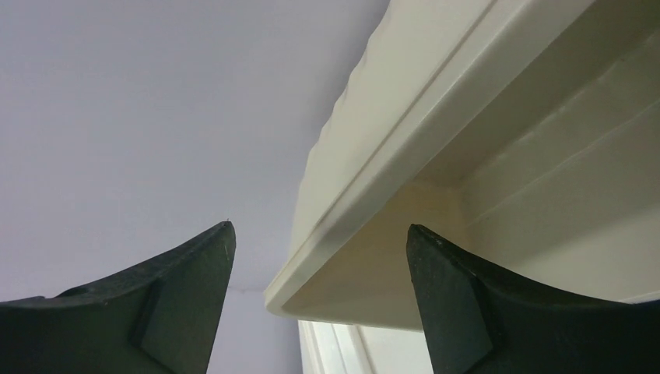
What is the true 3D distance from the spot at pixel (83, 104) to the spot at pixel (447, 329)?

272 mm.

Please report the distance between the lens and the spot at pixel (575, 62).

223 mm.

Say the depth of the spot at pixel (262, 258).

648 mm.

